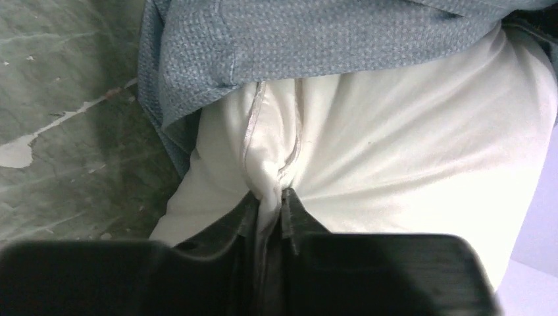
* **the surface at (202, 67) ↔ the surface at (82, 199) distance:** 0.119 metres
* **real distance the surface at (71, 274) to the surface at (89, 46):** 0.162 metres
* **est. distance the surface at (276, 21) to the surface at (323, 197):** 0.095 metres
* **depth to the surface at (71, 274):** 0.031 metres
* **less depth (the surface at (408, 163) vs the surface at (202, 67)):** the surface at (202, 67)
* **the surface at (276, 21) range from camera:** 0.123 metres
